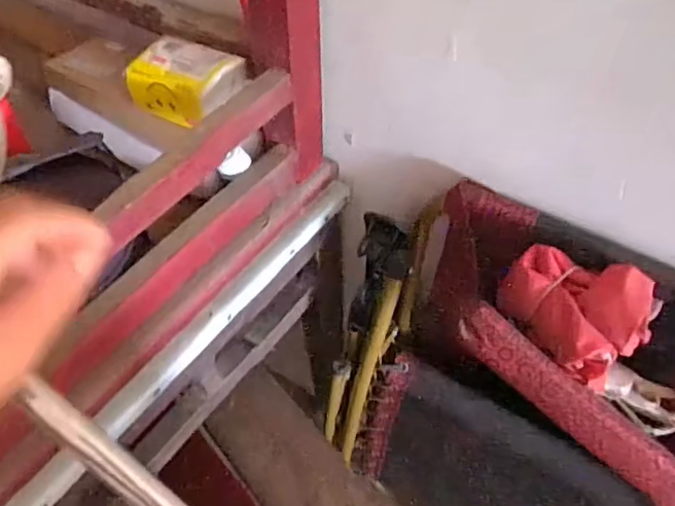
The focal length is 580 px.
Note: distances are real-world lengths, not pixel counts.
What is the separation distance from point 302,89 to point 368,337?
381 mm

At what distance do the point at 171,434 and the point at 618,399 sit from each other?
0.578 m

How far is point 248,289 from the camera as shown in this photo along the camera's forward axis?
761 millimetres

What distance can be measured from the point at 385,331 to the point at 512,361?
24.0 cm

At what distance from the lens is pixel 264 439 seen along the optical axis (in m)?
1.064

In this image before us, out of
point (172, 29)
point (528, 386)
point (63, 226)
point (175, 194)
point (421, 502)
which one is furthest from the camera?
point (421, 502)

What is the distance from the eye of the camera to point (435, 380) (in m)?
1.050

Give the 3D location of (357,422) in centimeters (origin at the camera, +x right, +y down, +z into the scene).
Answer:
(3.4, 28.9, 98.3)

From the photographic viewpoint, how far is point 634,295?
2.012 ft

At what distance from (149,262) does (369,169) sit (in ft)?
1.196

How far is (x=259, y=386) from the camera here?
1085mm

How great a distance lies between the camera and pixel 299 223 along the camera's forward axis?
0.817 meters

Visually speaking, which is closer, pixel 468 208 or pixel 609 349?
pixel 609 349

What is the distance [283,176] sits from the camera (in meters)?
0.786

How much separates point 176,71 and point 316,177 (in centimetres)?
24.3

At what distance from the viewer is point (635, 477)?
2.148 feet

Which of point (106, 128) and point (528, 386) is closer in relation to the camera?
point (528, 386)

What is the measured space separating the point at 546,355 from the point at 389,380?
0.988ft

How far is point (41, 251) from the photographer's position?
25.2 cm

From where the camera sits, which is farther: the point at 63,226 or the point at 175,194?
the point at 175,194

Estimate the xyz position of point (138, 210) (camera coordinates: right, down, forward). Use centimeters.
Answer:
(-19.7, -4.2, 56.9)

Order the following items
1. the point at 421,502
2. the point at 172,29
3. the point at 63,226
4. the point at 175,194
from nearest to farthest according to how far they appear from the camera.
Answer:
the point at 63,226 < the point at 175,194 < the point at 172,29 < the point at 421,502

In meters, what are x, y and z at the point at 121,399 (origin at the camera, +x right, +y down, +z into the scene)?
(-0.243, 0.165, 0.648)
